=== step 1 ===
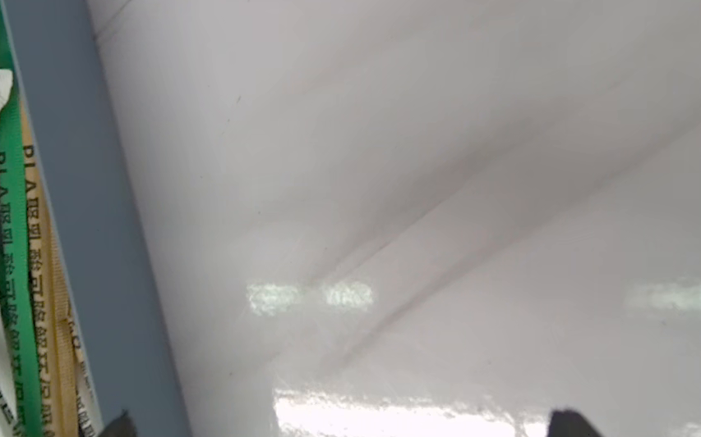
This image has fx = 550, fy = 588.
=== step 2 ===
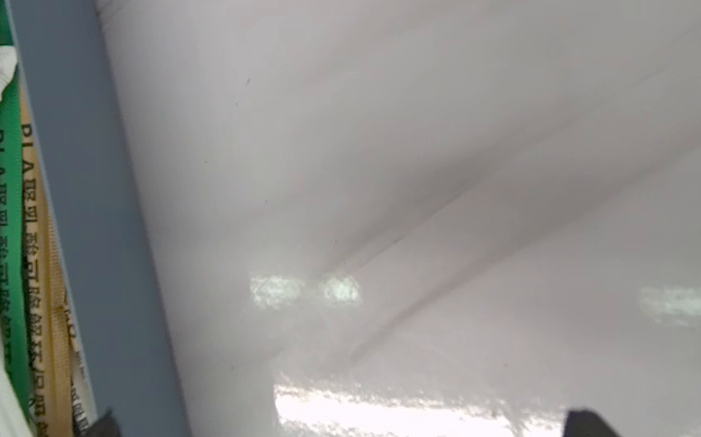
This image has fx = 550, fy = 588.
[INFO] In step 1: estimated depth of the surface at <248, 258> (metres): 0.174
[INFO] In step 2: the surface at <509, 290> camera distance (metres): 0.147
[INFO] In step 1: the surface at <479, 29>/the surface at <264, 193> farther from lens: surface at <264, 193>
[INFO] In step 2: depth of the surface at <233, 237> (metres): 0.168
